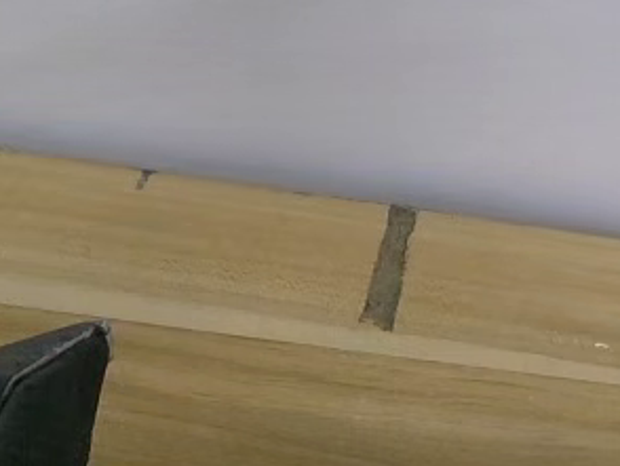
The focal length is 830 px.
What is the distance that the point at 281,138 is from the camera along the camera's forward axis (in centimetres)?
23.7

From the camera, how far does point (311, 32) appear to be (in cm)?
21.4

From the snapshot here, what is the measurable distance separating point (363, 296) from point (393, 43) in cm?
6.7

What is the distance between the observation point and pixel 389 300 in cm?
21.7

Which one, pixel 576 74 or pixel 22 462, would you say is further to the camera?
pixel 576 74

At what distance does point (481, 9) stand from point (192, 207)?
9.3cm

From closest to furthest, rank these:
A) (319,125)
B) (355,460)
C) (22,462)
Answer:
(22,462) < (355,460) < (319,125)

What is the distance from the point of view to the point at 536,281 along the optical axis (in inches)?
9.12

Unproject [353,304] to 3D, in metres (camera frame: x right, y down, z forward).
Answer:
(0.011, 0.019, 0.213)

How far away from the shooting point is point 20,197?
0.718ft

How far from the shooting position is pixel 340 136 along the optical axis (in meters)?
0.235

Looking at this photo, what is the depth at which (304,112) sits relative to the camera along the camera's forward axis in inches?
9.09

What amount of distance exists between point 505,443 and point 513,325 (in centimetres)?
3.9

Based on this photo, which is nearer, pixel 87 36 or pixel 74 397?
pixel 74 397

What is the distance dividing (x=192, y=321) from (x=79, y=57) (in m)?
0.082

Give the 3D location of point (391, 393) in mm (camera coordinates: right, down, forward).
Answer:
(20, 39, 194)

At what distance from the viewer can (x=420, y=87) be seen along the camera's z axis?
222 mm

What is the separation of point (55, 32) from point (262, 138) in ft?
0.205

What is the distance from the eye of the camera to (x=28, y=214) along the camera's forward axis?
8.48 inches

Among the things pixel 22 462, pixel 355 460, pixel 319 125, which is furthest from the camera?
pixel 319 125

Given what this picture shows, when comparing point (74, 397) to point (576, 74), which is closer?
point (74, 397)

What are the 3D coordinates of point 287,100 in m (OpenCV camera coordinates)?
(-0.006, -0.036, 0.228)

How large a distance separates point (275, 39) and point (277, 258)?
0.058m
